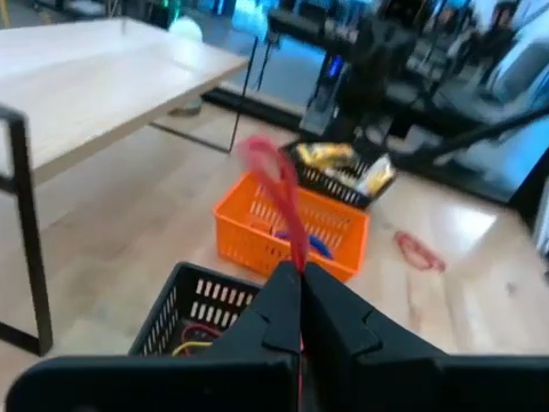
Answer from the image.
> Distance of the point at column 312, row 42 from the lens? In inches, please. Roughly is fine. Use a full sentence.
In this image, the depth of the point at column 312, row 42 is roughly 47 inches.
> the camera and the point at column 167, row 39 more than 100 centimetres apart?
nope
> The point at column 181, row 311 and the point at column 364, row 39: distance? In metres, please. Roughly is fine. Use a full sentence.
As the crow flies, the point at column 181, row 311 to the point at column 364, row 39 is 0.42 metres.
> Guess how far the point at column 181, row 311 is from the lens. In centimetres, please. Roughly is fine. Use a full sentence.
The point at column 181, row 311 lies at roughly 31 centimetres from the camera.
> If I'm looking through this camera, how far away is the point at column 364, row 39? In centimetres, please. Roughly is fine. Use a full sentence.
From the viewpoint of this photo, the point at column 364, row 39 is 51 centimetres away.
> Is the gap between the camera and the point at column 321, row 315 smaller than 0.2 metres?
yep
